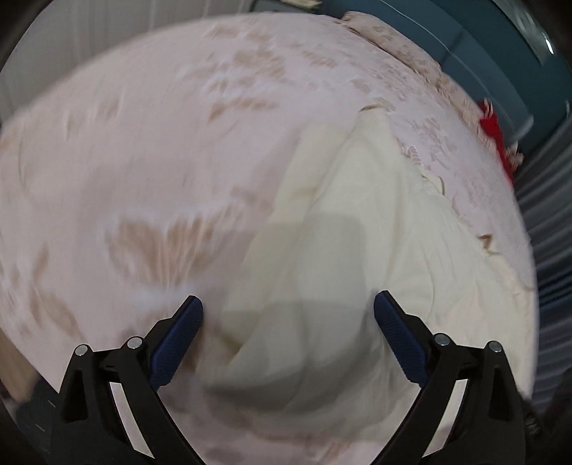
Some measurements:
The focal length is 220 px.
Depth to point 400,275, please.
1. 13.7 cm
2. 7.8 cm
1. 13.7 cm
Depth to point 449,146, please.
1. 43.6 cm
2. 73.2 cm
1. 43.6 cm
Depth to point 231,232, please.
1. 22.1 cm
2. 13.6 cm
2. 13.6 cm
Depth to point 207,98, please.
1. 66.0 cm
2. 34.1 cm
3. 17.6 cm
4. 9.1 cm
3. 17.6 cm
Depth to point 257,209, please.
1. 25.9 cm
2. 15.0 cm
2. 15.0 cm
